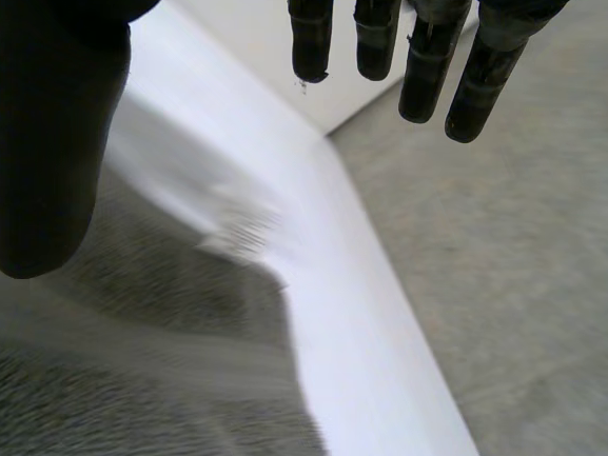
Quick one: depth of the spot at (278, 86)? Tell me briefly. It's roughly 0.747 m from the lens.
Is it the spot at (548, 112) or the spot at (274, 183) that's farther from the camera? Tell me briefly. I'd go with the spot at (548, 112).
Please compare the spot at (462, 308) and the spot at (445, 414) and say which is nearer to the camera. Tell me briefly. The spot at (445, 414) is in front.
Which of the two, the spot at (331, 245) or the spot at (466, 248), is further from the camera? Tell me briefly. The spot at (466, 248) is the more distant one.
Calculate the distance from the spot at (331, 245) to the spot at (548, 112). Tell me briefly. I get 0.420 m.
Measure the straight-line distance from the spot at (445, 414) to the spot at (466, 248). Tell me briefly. approx 0.254 m
